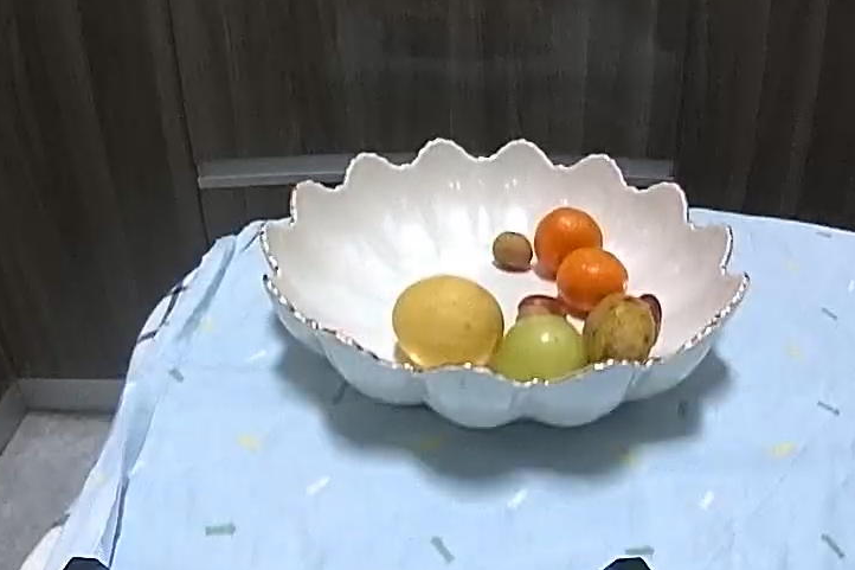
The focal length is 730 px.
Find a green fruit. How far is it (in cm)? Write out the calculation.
Position in the image: (544, 346)
Edge pixels: (496, 348), (583, 348)
Size in the image = 583 − 496 = 87 px
True size ≈ 4.4 cm
Depth = focal length × true size ÷ size in the image = 730 × 4.4 ÷ 87 = 36.9 cm
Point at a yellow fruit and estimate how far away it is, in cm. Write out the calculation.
Position in the image: (445, 320)
Edge pixels: (392, 324), (502, 316)
Size in the image = √((502 − 392)² + (324 − 316)²) = 110 px
True size ≈ 5.8 cm
Depth = focal length × true size ÷ size in the image = 730 × 5.8 ÷ 110 = 38.5 cm
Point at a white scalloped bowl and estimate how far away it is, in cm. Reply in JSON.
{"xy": [347, 250], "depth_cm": 47.6}
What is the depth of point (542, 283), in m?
0.47
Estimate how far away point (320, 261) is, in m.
0.45
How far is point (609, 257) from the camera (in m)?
0.43
